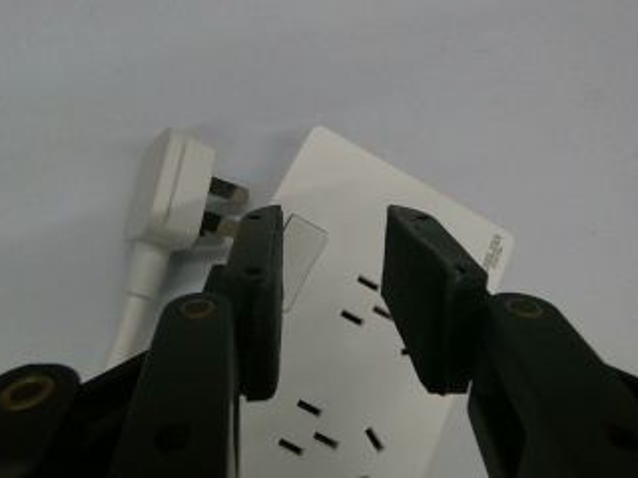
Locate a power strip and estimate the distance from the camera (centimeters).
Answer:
[351, 329], 14.2 centimeters
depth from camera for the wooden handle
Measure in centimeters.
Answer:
can't see any wooden handle
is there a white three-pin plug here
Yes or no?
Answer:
yes
